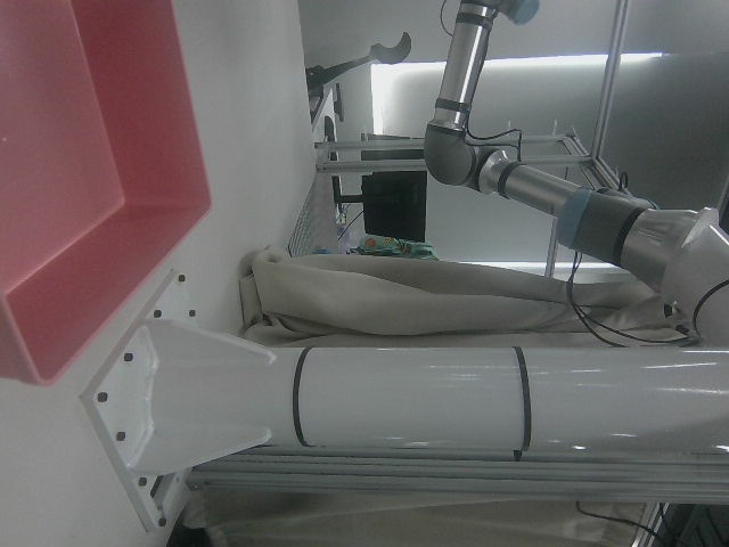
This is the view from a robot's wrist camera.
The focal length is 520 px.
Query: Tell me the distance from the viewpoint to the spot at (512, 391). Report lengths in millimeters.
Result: Approximately 591 mm
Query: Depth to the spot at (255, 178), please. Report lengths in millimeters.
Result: Approximately 1116 mm
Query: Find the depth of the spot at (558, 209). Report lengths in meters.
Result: Approximately 1.163 m
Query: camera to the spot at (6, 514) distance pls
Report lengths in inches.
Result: Approximately 16.7 in
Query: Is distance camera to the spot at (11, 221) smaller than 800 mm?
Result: Yes
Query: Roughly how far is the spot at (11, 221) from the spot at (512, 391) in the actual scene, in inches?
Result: Approximately 20.2 in
